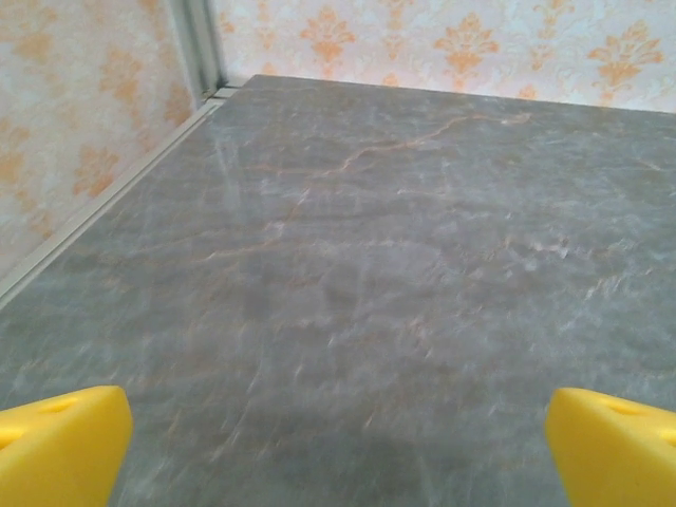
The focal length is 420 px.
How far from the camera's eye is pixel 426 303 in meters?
0.223

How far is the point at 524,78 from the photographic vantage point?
41.2 centimetres

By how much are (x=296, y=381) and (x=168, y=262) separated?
115 millimetres

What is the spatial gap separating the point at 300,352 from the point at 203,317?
0.058 meters

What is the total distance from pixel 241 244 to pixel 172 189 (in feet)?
0.283

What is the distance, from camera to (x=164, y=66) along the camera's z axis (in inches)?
17.40

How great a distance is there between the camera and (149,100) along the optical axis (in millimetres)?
430

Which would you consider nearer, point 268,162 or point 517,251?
point 517,251

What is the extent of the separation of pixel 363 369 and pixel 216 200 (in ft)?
0.547

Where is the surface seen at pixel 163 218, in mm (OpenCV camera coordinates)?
(-116, -25, 282)

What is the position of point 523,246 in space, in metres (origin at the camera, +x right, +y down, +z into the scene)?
(0.116, -0.005, 0.252)

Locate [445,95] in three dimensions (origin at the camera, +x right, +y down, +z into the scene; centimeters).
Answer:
(11.2, -15.8, 41.1)

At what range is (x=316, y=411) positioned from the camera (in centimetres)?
18.1

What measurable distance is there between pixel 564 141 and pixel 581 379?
22.9 cm

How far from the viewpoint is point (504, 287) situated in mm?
229

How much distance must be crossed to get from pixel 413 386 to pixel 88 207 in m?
0.254

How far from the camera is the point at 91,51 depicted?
0.352 meters

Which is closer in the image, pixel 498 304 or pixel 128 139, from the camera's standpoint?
pixel 498 304

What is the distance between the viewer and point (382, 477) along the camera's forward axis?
0.161 m

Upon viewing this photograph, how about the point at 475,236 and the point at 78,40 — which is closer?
the point at 475,236

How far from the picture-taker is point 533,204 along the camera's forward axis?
28.1cm

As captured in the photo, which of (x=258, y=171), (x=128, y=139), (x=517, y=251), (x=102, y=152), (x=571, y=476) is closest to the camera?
(x=571, y=476)

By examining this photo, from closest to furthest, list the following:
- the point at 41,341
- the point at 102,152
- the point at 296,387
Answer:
the point at 296,387, the point at 41,341, the point at 102,152
